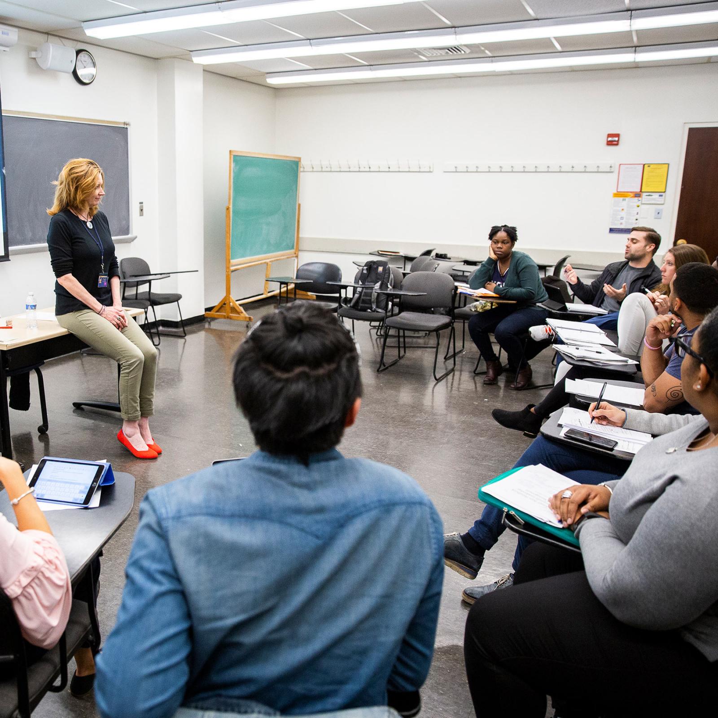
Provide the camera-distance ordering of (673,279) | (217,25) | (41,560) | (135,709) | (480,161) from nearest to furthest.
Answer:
(135,709) < (41,560) < (673,279) < (217,25) < (480,161)

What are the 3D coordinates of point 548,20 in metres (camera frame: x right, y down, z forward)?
(1.46, -2.61, 4.94)

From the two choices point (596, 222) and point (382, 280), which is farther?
point (596, 222)

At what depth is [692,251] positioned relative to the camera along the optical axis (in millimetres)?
3477

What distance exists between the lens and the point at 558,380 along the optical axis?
12.5 ft

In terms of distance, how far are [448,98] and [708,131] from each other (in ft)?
9.47

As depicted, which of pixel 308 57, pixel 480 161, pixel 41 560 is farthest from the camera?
pixel 480 161

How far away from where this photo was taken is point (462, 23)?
509 cm

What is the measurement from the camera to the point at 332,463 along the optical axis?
91cm

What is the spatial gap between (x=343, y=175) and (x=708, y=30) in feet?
14.7

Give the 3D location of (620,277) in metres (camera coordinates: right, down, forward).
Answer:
(1.94, -0.60, 4.74)

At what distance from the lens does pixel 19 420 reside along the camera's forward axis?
407cm

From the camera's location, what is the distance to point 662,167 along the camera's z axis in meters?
6.89

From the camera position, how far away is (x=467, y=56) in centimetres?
642

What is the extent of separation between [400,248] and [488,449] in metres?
4.87

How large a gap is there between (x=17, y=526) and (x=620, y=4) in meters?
4.96

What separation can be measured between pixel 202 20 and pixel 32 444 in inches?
129

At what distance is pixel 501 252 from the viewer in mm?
5328

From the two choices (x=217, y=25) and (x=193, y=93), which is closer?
(x=217, y=25)

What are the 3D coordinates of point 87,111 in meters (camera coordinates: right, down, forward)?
(-2.44, -2.23, 5.76)

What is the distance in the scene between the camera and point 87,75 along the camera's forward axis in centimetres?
566

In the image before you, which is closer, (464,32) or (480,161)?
(464,32)

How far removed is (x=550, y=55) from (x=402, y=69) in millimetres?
1575
